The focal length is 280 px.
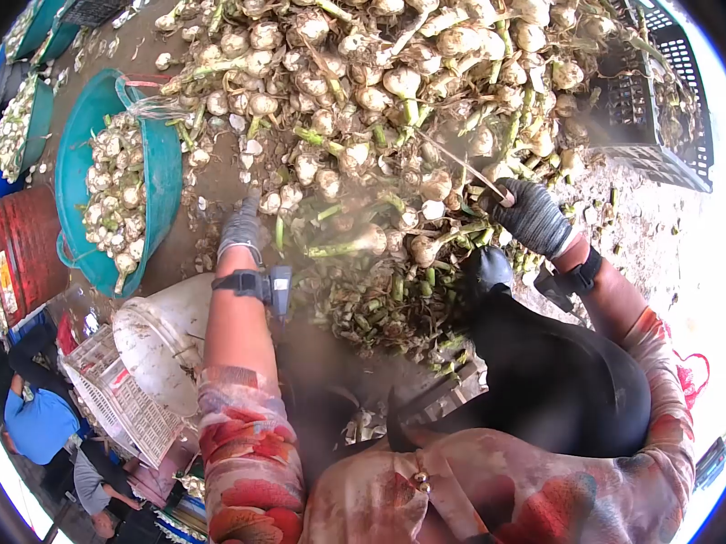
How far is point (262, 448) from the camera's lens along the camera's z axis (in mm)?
223

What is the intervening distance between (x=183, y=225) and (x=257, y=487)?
0.603 m

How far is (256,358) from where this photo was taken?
0.303 meters

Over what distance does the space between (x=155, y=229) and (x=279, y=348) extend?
1.333 feet

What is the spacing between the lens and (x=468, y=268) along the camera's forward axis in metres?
0.518

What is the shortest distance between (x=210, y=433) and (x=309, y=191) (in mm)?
425

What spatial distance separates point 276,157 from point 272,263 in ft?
0.723

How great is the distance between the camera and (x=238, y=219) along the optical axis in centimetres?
36.3

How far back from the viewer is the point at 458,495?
0.487 feet

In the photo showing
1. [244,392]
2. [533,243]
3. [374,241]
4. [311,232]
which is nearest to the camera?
[244,392]

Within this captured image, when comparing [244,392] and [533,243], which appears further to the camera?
[533,243]

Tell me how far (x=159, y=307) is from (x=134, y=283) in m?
0.117

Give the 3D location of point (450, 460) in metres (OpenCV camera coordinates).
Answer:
(0.073, 0.153, 0.181)

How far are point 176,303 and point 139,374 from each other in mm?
233

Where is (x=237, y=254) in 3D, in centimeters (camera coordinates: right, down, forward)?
(-16.2, -2.3, 33.7)

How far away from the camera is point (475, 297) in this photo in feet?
1.627

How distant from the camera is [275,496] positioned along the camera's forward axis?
0.170 metres

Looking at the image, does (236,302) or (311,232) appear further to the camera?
(311,232)

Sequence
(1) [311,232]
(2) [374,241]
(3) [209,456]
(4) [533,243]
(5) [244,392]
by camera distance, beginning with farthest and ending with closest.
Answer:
(1) [311,232]
(2) [374,241]
(4) [533,243]
(5) [244,392]
(3) [209,456]

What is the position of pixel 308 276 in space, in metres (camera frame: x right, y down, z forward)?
(-0.105, 0.009, 0.536)

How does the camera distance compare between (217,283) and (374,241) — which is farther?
(374,241)

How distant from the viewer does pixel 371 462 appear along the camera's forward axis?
21.3cm

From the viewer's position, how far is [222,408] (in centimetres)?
24.3
